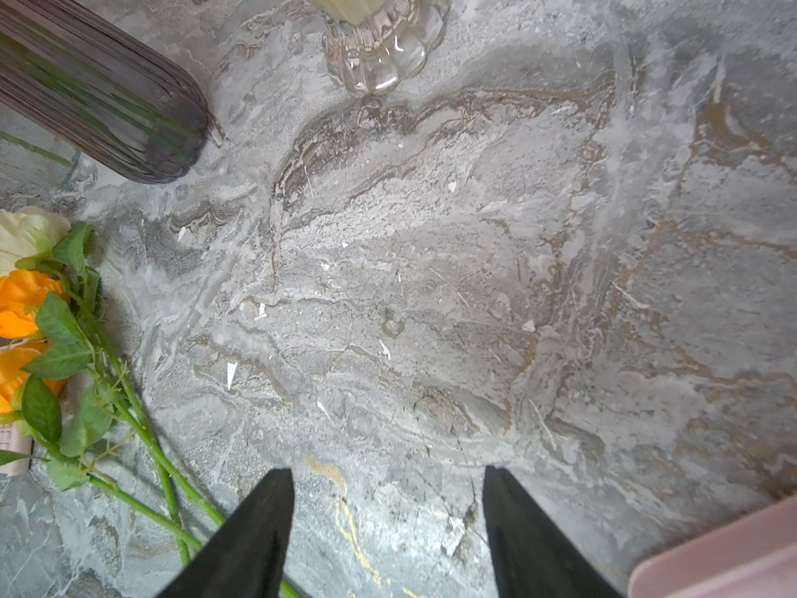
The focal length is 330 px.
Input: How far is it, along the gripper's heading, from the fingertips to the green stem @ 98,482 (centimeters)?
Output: Roughly 10.9 centimeters.
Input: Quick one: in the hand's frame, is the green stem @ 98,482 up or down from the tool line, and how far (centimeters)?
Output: The TCP, moving up or down in the end effector's frame to center on the green stem @ 98,482, needs to go 15.2 centimeters down.
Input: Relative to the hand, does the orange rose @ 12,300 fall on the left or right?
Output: That's left.
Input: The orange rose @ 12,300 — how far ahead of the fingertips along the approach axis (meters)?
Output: Roughly 0.211 meters.
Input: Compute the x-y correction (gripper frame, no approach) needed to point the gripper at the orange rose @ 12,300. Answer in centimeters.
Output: The gripper should go 35.5 centimeters left and 5.6 centimeters down.
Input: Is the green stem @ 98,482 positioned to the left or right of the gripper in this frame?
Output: Left, I think.
